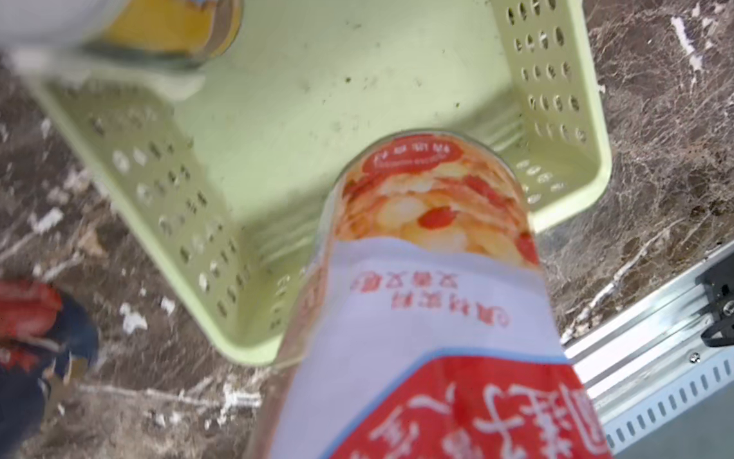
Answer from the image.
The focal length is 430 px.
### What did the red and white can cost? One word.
Unknown

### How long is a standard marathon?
A standard marathon is about 42.2 kilometres long.

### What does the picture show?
A red and white can with Chinese writing is held over a pale green plastic basket on a brown marbled surface.

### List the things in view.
A red and white can, part of another can with yellow on it, a green basket, a blurry dark blue and red object, and a metal rail on a brown marbled surface.

### How much further from the camera does the spot at pixel (154, 229) appear to be than the point at (435, 386)? I need it in cm.
by 15.2 centimeters

### What's the length of the vector from the point at (435, 386) to the spot at pixel (470, 38)? I need it in cm.
Around 24.3 centimeters.

